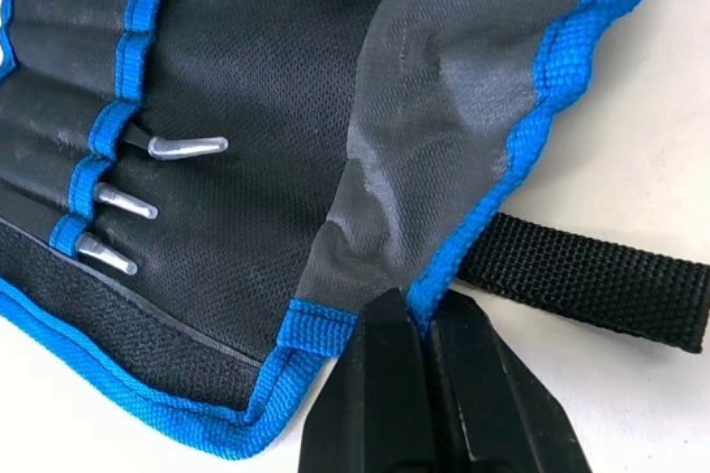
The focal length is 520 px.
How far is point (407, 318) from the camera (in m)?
0.08
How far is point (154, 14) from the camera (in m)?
0.14
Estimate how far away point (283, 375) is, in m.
0.11
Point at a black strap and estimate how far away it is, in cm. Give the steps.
Location: (598, 282)
Edge pixels: (577, 320), (599, 240)
Span in the image = sqrt((599 - 577)^2 + (320 - 240)^2) = 83 px
Actual span: about 1.5 cm
Depth = focal length * actual span / span in the image = 520 * 1.5 / 83 = 9.4 cm
